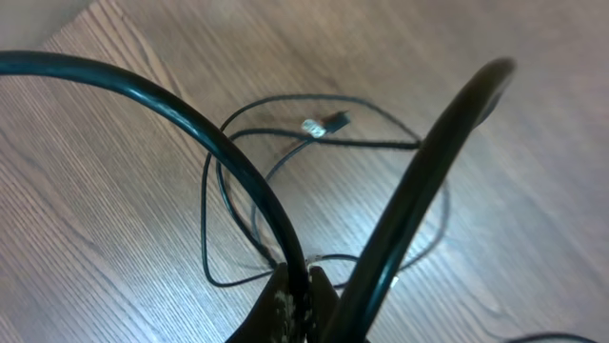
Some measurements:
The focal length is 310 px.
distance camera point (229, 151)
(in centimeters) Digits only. 8
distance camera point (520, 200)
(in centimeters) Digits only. 29
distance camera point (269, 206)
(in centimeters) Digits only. 8
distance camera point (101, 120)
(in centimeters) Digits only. 30
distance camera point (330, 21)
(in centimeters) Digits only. 29
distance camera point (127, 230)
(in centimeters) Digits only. 30
